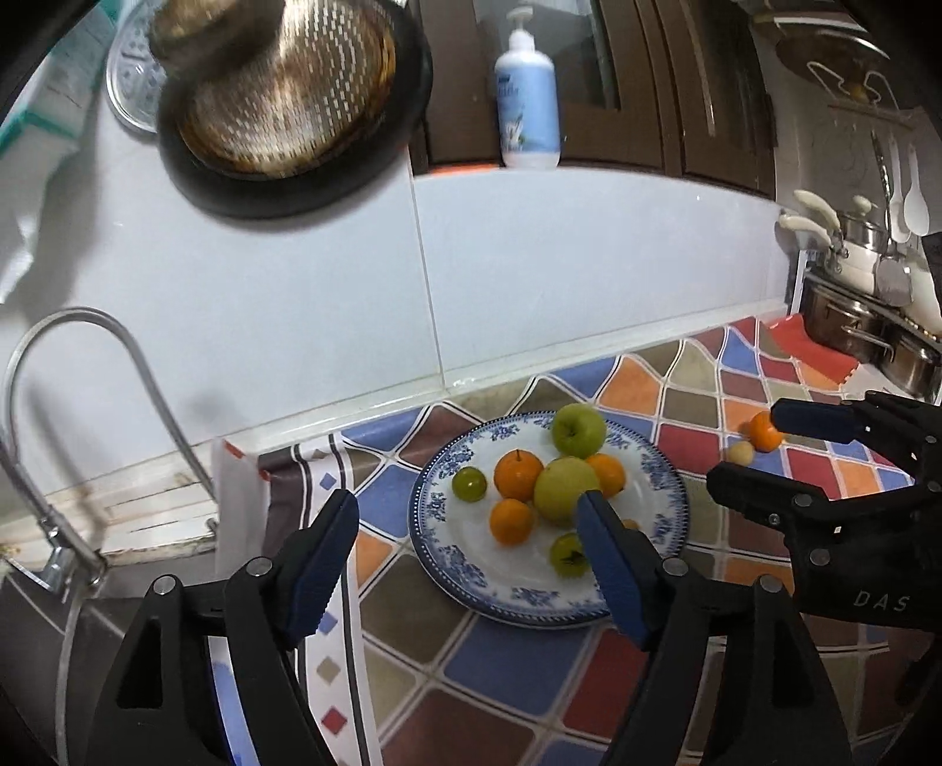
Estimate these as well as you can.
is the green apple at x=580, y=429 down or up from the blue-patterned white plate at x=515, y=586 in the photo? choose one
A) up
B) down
A) up
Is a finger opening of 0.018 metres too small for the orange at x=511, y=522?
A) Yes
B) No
A) Yes
